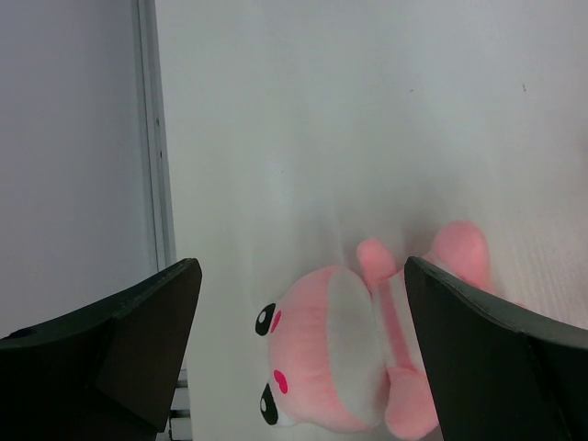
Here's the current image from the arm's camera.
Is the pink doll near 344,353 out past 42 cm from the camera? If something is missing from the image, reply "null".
no
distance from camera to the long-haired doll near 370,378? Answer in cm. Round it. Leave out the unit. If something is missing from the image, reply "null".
null
